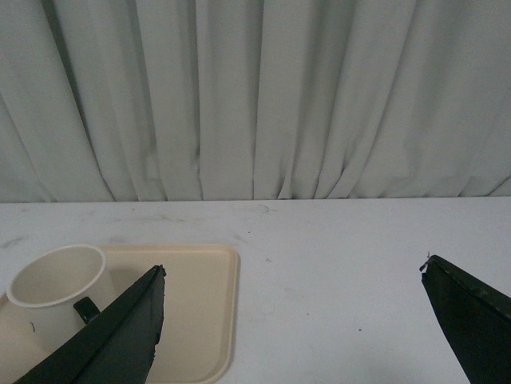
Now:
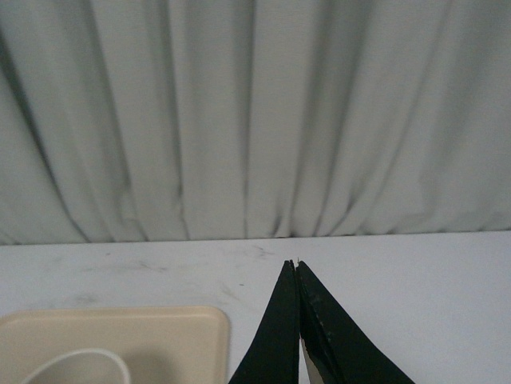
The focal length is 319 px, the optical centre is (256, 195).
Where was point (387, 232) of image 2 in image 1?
[378, 196]
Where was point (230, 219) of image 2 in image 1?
[239, 180]
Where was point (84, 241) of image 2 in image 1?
[112, 199]
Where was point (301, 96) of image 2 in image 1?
[301, 67]
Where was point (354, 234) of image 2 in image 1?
[348, 197]
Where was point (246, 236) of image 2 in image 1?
[253, 197]
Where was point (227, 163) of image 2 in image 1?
[239, 127]
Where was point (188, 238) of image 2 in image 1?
[202, 198]
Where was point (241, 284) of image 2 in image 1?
[249, 232]
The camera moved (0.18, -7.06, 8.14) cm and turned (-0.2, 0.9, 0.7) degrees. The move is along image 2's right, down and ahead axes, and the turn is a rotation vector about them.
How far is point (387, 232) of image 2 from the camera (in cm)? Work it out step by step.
Match in image 1: (378, 196)
Lens distortion: small
Corrected for the turn = (378, 196) rotated by (0.2, -0.9, -0.7) degrees = (372, 193)
Parallax in y = 193 - 232 = -39 px
Pixels from centre = 193 - 195 = -2 px
Depth = (focal length * move down - pixels from centre * move ahead) / parallax = (319 * (-7.06) - (-2) * 8.14) / (-39) = (-2252.14 - (-16.28)) / (-39) = -2235.86 / (-39) = 57.3 cm
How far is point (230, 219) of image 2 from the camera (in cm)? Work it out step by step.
Match in image 1: (239, 180)
Lens distortion: small
Corrected for the turn = (239, 180) rotated by (0.2, -0.9, -0.7) degrees = (234, 179)
Parallax in y = 179 - 219 = -40 px
Pixels from centre = 179 - 195 = -16 px
Depth = (focal length * move down - pixels from centre * move ahead) / parallax = (319 * (-7.06) - (-16) * 8.14) / (-40) = (-2252.14 - (-130.24)) / (-40) = -2121.9 / (-40) = 53.0 cm
